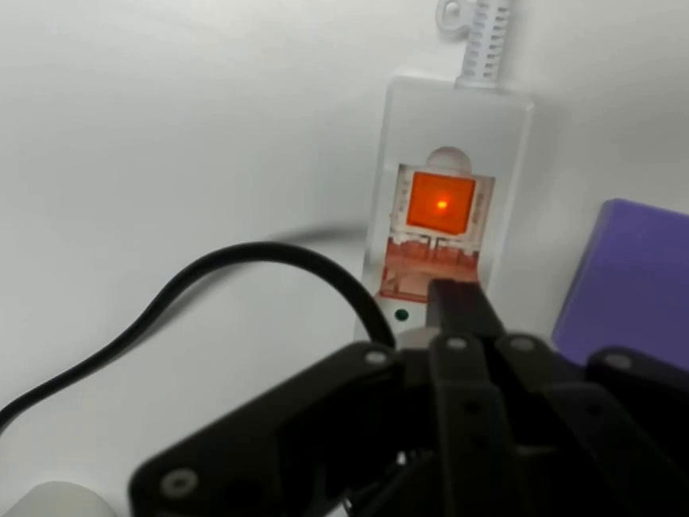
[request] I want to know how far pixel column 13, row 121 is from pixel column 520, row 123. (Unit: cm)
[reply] 21.5cm
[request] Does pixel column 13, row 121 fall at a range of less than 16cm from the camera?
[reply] No
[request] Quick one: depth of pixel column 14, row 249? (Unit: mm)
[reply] 282mm
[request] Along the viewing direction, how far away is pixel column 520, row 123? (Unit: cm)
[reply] 19.0cm
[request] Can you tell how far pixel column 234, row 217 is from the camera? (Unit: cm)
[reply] 25.9cm
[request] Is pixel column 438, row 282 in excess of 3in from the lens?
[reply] Yes
